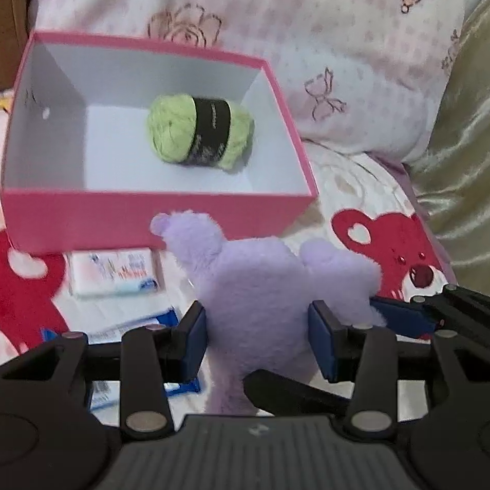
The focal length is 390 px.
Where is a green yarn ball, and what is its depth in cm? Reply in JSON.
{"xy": [200, 135], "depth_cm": 40.7}
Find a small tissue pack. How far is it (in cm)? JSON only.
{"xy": [112, 271], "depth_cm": 33.9}
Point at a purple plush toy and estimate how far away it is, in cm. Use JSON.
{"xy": [257, 294], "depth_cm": 14.3}
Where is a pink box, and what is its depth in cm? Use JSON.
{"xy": [97, 222], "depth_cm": 30.2}
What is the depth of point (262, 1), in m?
0.421
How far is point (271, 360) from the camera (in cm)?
14.1
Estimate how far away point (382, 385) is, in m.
0.069
